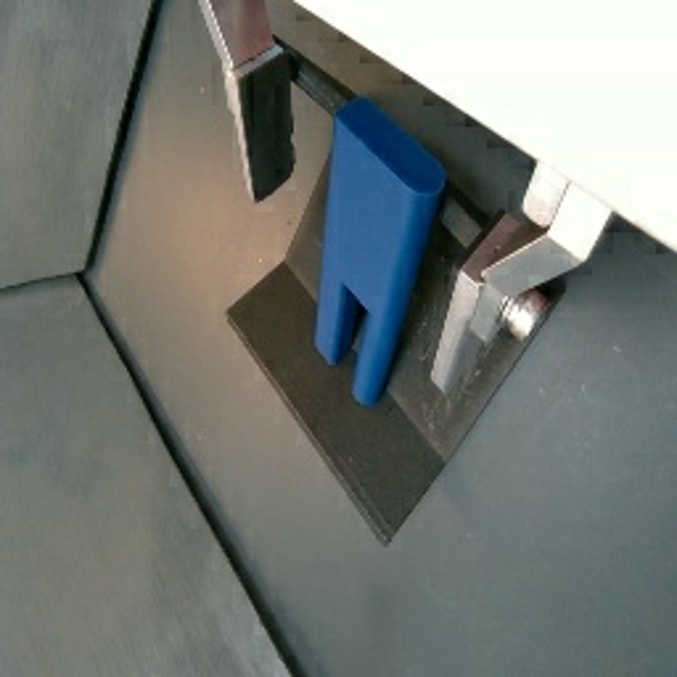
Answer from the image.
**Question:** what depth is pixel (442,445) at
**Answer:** 19.3 cm

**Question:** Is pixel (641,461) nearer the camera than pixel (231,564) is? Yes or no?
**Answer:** Yes

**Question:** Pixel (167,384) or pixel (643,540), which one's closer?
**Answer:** Pixel (643,540)

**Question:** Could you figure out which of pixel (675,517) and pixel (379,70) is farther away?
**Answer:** Pixel (379,70)

